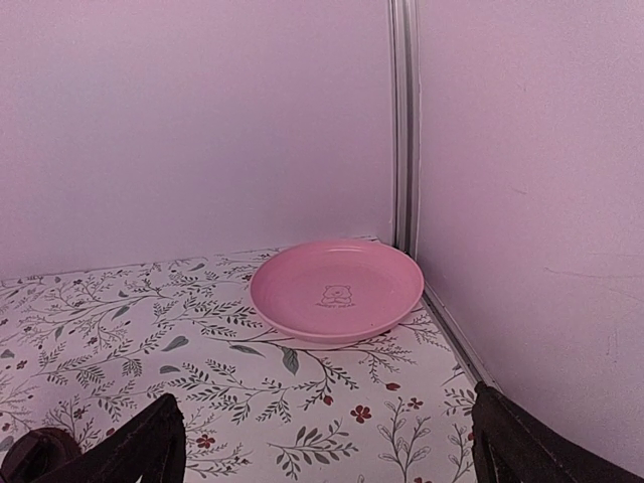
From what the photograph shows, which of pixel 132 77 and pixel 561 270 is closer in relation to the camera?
pixel 561 270

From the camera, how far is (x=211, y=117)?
0.431 metres

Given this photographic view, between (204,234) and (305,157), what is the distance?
0.190 m

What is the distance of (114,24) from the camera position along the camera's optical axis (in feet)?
1.148

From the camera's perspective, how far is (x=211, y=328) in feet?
1.172

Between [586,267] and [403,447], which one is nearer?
[586,267]

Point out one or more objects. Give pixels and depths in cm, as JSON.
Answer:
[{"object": "pink plate", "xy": [337, 290], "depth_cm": 40.4}]

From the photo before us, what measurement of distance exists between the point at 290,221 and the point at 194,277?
162mm

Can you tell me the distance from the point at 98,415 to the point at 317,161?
41.3cm

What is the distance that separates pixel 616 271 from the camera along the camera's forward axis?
0.498 feet

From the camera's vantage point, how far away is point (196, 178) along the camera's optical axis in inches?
18.23

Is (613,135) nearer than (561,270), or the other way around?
(613,135)

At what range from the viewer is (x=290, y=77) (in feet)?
1.391

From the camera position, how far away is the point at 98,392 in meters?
0.264

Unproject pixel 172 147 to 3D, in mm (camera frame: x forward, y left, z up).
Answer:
(439, 211, 130)

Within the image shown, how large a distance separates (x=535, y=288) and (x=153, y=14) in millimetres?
541

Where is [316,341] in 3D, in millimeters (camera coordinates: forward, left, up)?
(311, 6, -95)

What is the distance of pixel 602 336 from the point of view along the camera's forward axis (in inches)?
6.42
